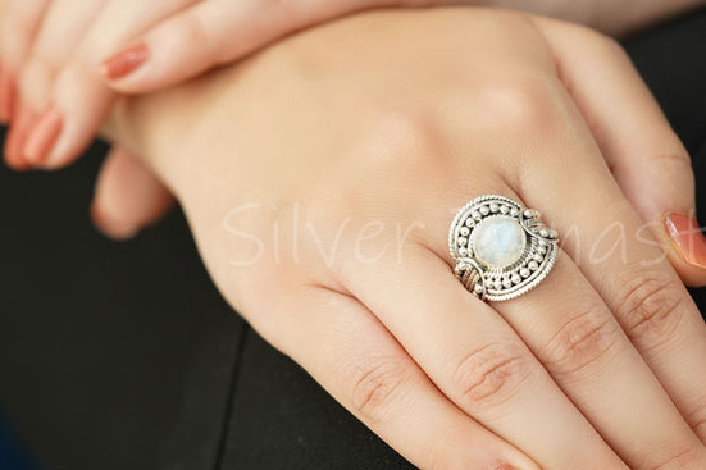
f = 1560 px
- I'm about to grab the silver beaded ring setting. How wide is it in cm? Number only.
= 2.0
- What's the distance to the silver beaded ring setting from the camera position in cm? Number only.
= 28.8
